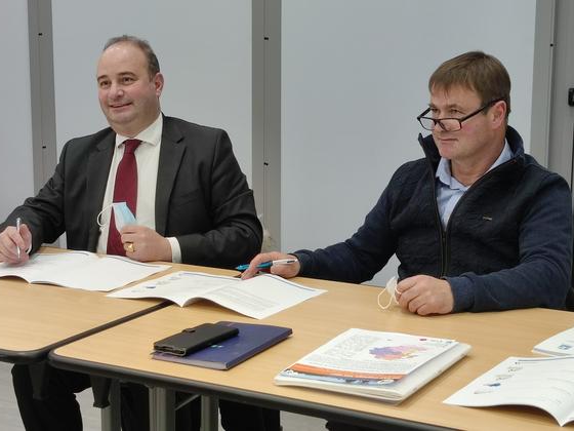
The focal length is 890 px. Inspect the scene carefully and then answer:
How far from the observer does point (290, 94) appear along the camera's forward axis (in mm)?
4540

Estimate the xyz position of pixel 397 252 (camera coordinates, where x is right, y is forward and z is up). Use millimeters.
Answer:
(309, 2483, -105)

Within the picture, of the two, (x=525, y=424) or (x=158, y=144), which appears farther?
(x=158, y=144)

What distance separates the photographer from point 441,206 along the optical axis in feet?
7.76

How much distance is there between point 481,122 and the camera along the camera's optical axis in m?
2.25

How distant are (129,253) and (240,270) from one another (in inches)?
13.8

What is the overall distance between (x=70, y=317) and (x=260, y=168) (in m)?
2.85

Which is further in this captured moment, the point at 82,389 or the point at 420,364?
the point at 82,389

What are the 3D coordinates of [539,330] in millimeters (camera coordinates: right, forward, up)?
(512, 1790, -234)

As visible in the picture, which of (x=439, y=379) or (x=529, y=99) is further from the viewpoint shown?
(x=529, y=99)

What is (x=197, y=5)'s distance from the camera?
15.4 feet

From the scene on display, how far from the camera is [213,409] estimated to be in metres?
1.98

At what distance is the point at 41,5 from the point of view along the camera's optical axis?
16.9ft

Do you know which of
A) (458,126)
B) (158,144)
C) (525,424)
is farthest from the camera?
(158,144)

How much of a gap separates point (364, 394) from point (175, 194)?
4.84 feet

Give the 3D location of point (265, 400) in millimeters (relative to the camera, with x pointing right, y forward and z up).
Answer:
(-33, 1416, -295)

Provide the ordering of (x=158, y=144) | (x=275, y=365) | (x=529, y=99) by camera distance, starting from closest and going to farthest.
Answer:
(x=275, y=365) → (x=158, y=144) → (x=529, y=99)

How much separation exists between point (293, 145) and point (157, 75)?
5.87 ft

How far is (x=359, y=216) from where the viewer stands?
14.8 ft

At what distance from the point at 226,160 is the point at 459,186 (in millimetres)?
799

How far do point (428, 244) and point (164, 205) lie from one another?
2.79ft

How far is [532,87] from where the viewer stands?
4.00 meters

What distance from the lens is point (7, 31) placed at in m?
5.32
